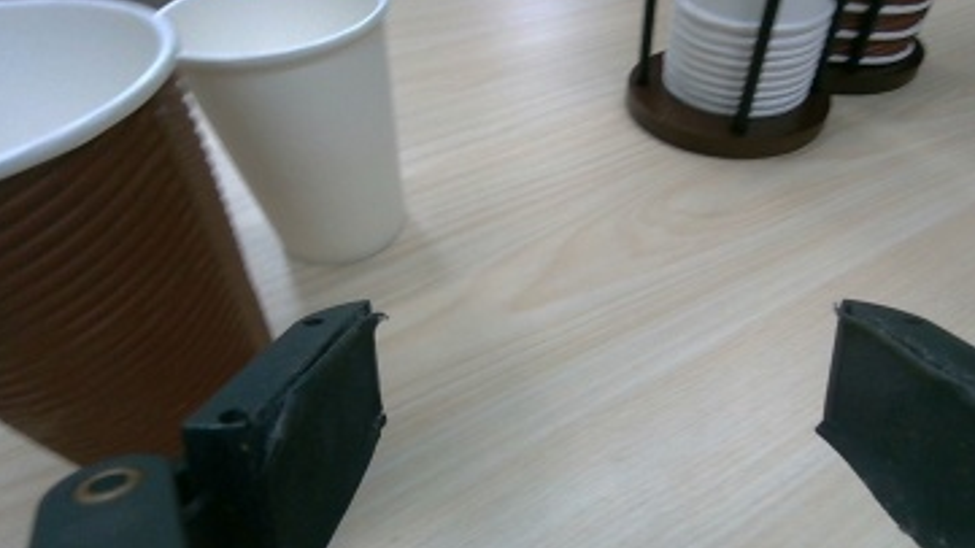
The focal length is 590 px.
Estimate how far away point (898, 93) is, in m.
0.333
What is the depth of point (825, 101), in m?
0.302
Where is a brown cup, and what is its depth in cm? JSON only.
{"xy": [93, 236], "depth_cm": 11.0}
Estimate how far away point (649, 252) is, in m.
0.239
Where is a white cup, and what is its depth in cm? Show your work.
Position in the image: (301, 114)
Edges: (215, 125), (393, 111)
Size in pixels = √((393 − 215)² + (125 − 111)²) = 179 px
True size ≈ 5.7 cm
Distance from the camera = focal length × true size / size in pixels = 590 × 5.7 / 179 = 18.8 cm
